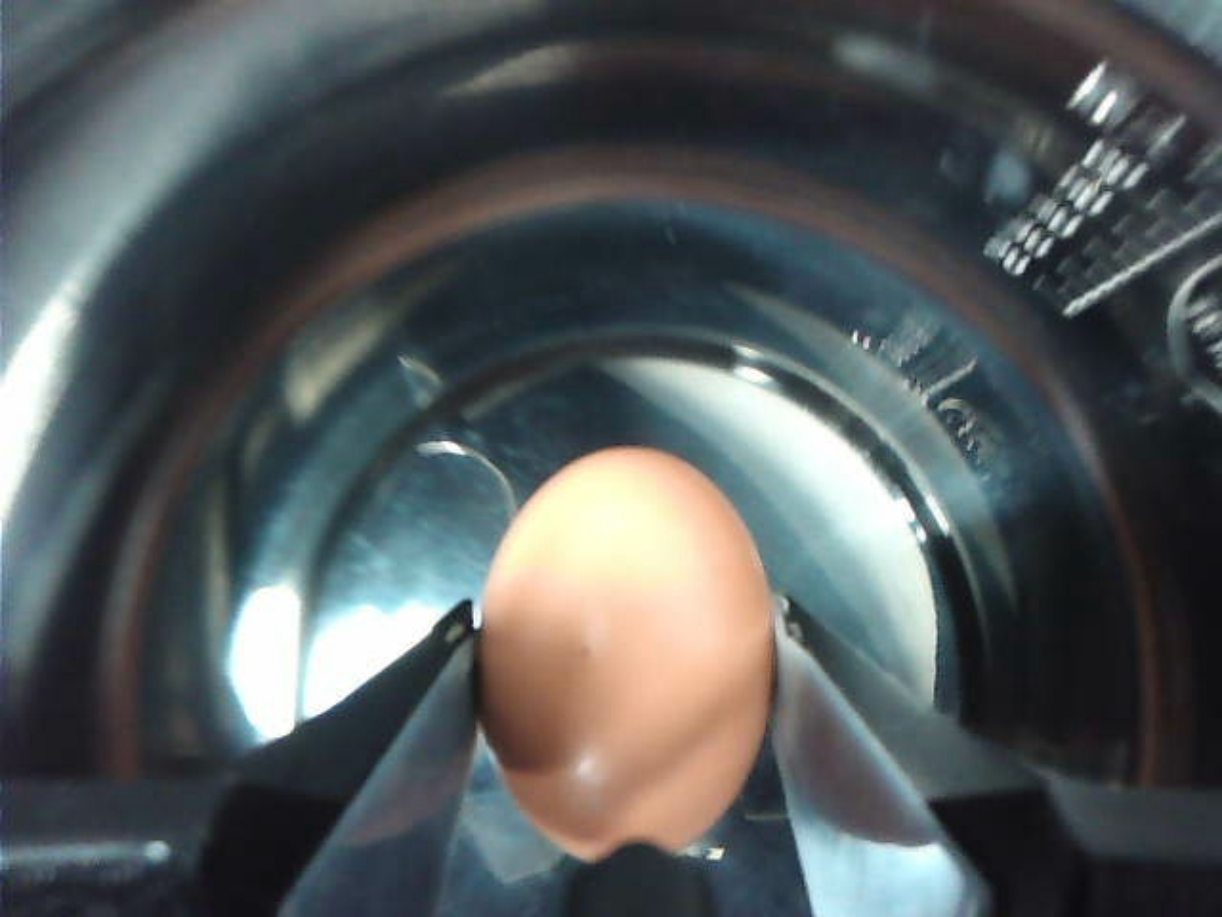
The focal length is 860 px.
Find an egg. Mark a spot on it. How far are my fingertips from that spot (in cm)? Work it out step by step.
Where the fingertips would meet: pixel (625, 622), depth ~ 13.4 cm
Egg: pixel (625, 639), depth ~ 10.2 cm
Forward = object depth - fingertip depth = 10.2 - 13.4 = -3.2 cm
Right of the fingertips ~ 0.0 cm
Down from the fingertips ~ -0.4 cm
Distance = sqrt(forward**2 + right**2 + down**2) = sqrt((-3.2)**2 + 0.0**2 + (-0.4)**2) = 3.2 cm
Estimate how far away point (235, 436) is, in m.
0.166
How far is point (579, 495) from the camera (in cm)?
11.8
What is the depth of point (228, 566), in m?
0.175
